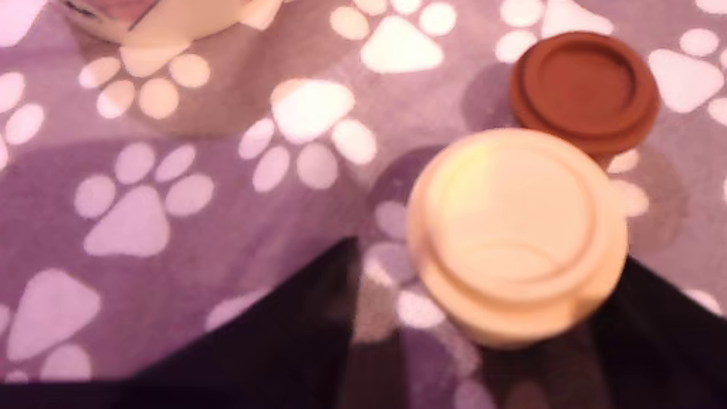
**Any idea how wide the cup at (517, 222) is?**
~3.5 centimeters.

**Tell me how far into the scene the cup at (517, 222) sits, measured from the camera.**
~10.4 centimeters.

